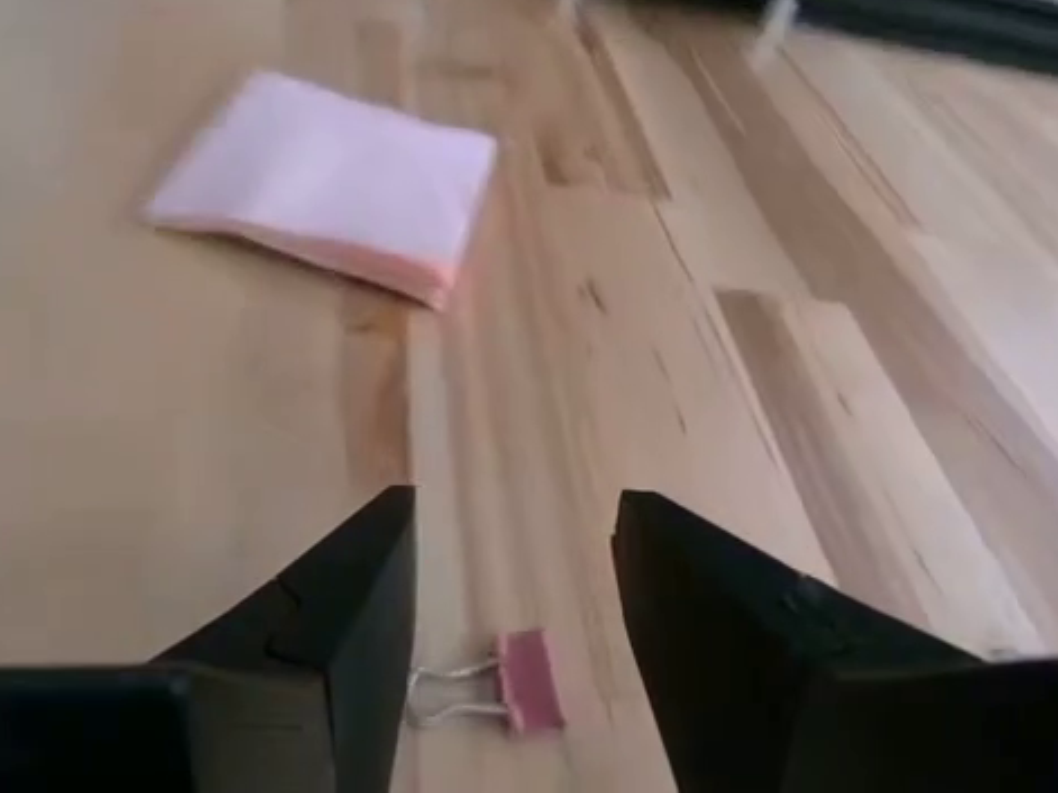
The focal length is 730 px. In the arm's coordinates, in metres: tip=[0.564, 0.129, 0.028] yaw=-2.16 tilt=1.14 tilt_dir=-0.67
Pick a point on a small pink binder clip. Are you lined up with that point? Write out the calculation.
Small pink binder clip: pixel (529, 706)
Spot straight below the gripper: (488, 603)
Error right in the image ≈ 0.006 m
Error up in the image ≈ -0.018 m
Image right, in the arm's axes = (cos(yaw), sin(yaw)) = (cos(-2.16), sin(-2.16)) = (-0.556, -0.831)
Image up, in the arm's axes = (-sin(yaw), cos(yaw)) = (0.831, -0.556)
Move = error right × image right + error up × image up = 0.006 × (-0.556, -0.831) + (-0.018) × (0.831, -0.556) = (-0.018, 0.005) m
Goal = tip + move = (0.564, 0.129) + (-0.018, 0.005) = (0.546, 0.134) m
Distance to move = √((-0.018)² + 0.005²) = 0.019 m
Lined up (within 0.02 m)? 0.019 < 0.02, so yes
